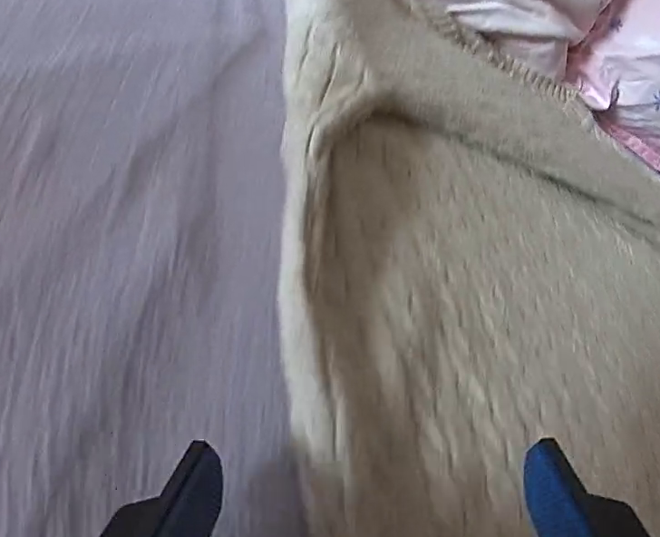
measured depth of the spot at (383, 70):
29 centimetres
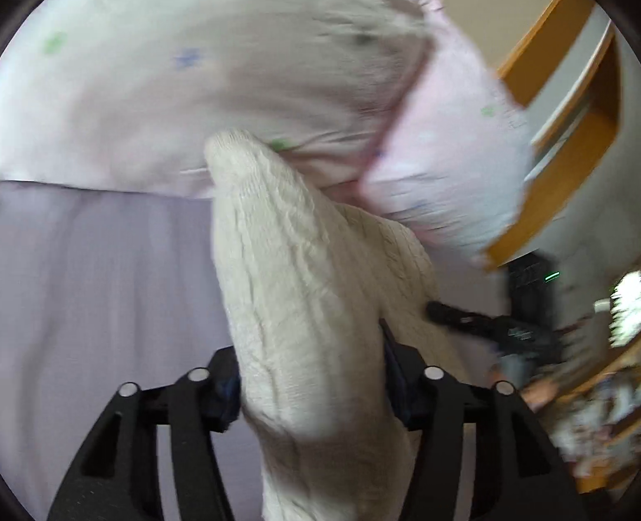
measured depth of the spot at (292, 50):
15 centimetres
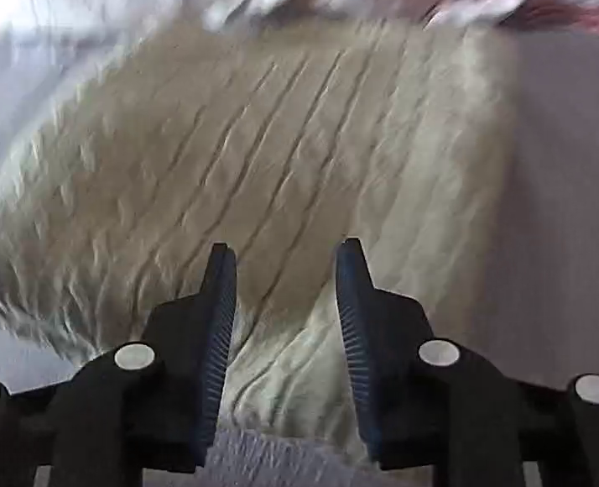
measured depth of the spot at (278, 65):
23 centimetres
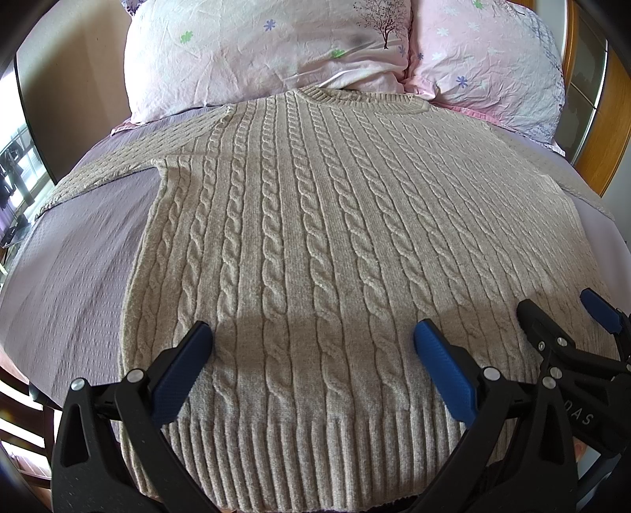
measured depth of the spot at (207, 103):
31 centimetres
